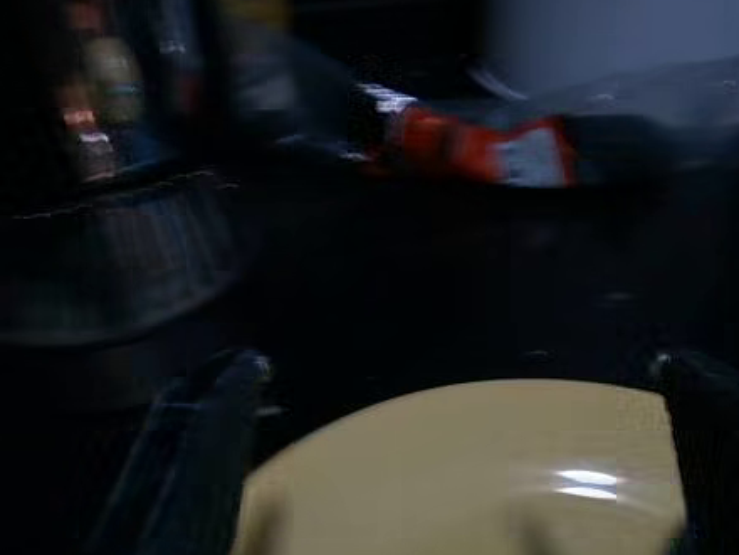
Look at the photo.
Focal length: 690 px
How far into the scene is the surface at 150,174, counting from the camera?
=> Roughly 30.2 centimetres.
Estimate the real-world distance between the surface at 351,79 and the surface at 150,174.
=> Approximately 12.4 centimetres.
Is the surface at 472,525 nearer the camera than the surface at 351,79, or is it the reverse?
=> Pretty sure it's the surface at 472,525.
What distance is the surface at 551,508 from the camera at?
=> I'd estimate 18.7 centimetres.
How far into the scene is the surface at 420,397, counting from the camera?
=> Roughly 20.5 centimetres from the viewpoint.
